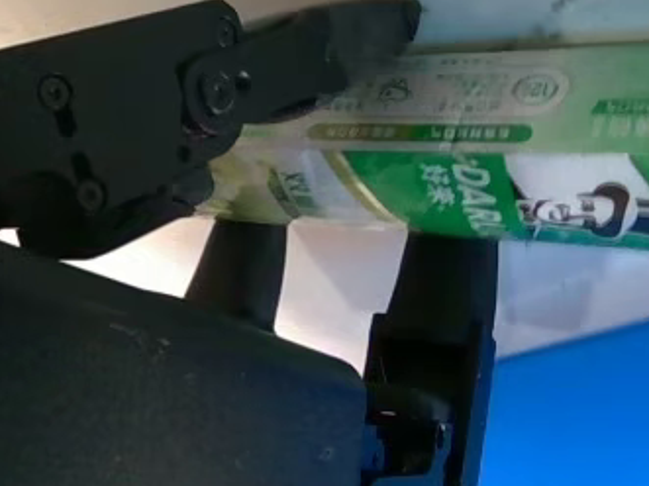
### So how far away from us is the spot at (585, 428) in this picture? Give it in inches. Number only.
8.1

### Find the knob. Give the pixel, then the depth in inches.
No knob visible.

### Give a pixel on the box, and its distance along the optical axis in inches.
(561, 169), 4.7 inches

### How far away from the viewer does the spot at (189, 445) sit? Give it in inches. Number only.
2.9

